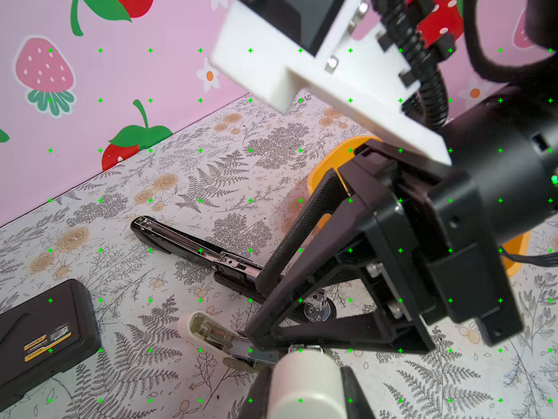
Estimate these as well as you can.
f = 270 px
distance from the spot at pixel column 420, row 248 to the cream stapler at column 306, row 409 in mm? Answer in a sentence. That's roughly 57 millimeters.
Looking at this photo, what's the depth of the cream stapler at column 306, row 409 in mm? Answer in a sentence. I'd estimate 64 millimeters.
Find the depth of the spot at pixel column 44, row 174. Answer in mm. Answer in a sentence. That's 491 millimeters.
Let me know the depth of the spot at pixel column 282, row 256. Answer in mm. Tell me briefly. Estimated at 156 millimeters.
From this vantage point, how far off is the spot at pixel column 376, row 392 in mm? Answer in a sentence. Its depth is about 229 millimeters.
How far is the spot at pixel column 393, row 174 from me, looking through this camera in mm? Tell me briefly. Depth: 100 millimeters.
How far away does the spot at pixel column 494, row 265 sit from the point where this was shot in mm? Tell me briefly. About 75 millimeters.
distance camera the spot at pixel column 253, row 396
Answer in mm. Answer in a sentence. The camera is 75 millimeters from the spot at pixel column 253, row 396.
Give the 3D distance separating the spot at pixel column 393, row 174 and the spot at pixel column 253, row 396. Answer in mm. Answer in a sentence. My estimate is 85 millimeters.
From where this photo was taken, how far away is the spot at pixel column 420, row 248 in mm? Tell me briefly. 83 millimeters or so.
